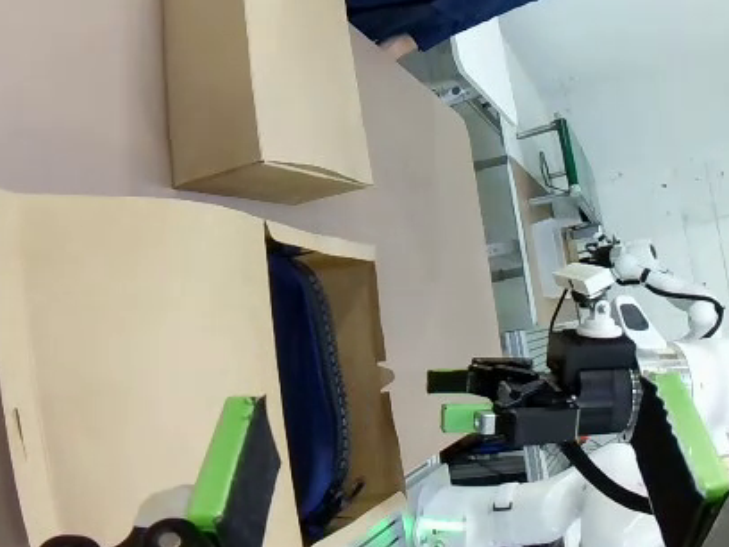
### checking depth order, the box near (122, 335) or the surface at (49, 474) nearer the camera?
surface at (49, 474)

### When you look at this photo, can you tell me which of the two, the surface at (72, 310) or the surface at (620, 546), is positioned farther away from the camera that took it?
surface at (620, 546)

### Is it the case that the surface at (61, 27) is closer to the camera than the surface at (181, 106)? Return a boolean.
True

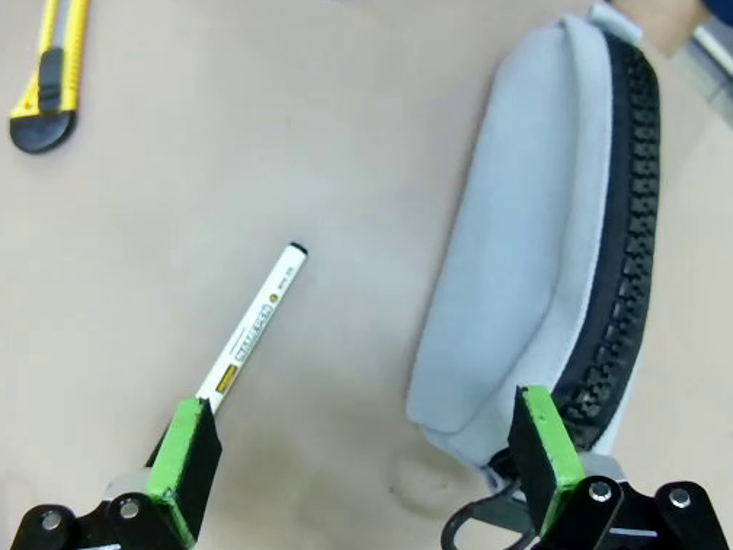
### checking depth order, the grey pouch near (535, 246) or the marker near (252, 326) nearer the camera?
grey pouch

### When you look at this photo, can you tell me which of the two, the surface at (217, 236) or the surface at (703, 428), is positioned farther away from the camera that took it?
surface at (703, 428)

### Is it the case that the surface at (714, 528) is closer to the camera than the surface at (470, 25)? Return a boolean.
True

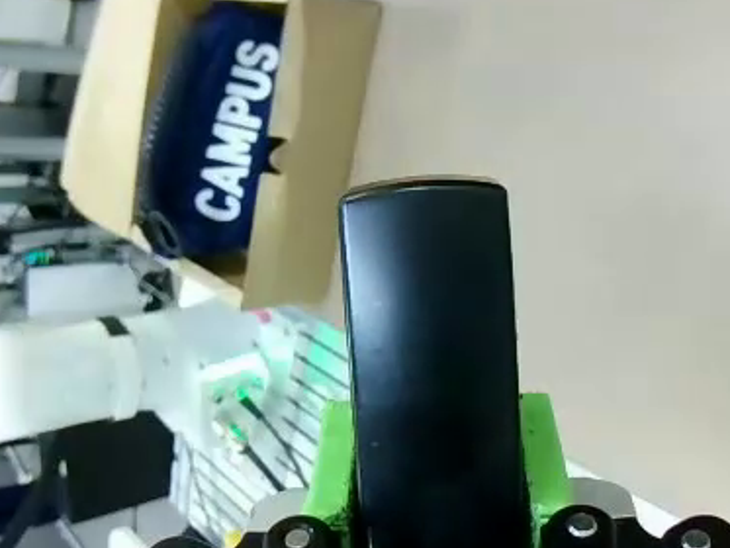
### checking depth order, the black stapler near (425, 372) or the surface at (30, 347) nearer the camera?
black stapler near (425, 372)

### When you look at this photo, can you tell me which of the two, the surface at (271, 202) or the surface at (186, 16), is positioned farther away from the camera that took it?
surface at (186, 16)

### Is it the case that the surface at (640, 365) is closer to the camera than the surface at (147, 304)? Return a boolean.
True

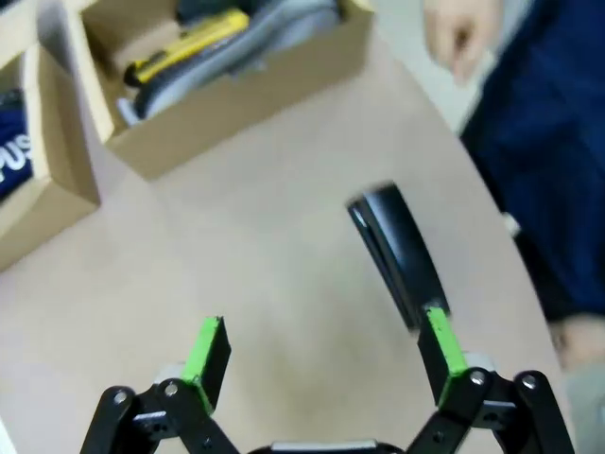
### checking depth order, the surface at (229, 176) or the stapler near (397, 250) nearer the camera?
stapler near (397, 250)

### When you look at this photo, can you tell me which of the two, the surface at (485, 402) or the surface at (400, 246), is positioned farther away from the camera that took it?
surface at (400, 246)

